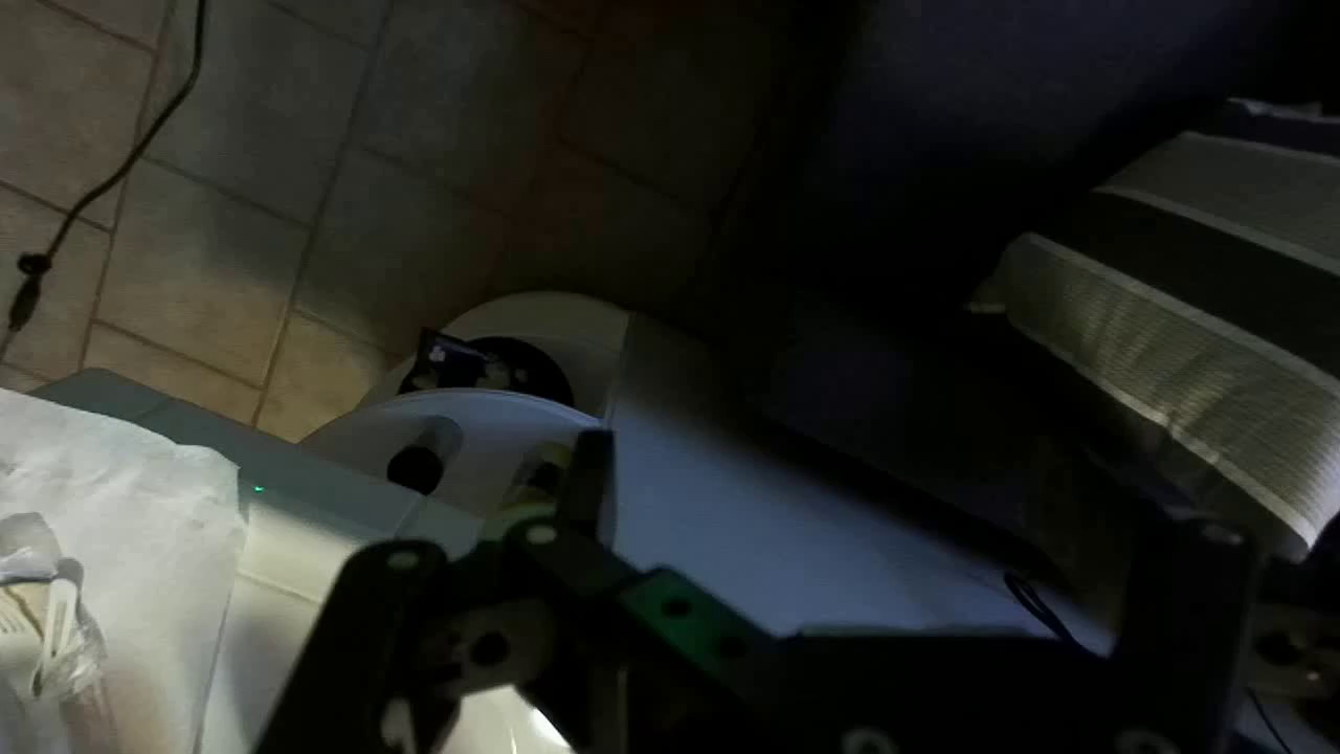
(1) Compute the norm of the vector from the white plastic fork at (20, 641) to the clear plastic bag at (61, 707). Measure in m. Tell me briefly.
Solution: I get 0.047 m.
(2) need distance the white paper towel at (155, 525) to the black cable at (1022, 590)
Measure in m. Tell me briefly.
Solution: 0.782 m
